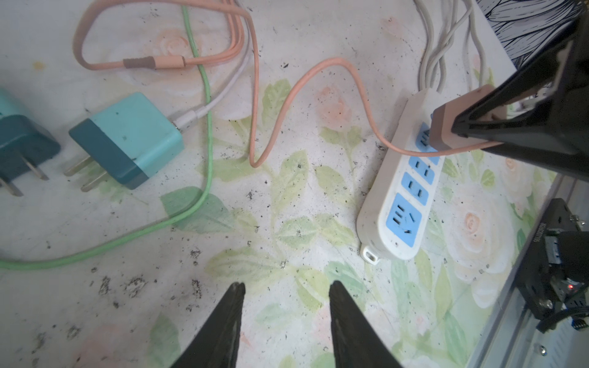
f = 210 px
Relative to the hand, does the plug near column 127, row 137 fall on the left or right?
Left, that's it.
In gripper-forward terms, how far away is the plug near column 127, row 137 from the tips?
60 millimeters.
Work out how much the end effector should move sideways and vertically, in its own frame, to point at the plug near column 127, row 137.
The gripper should go 93 millimeters left and 52 millimeters up.
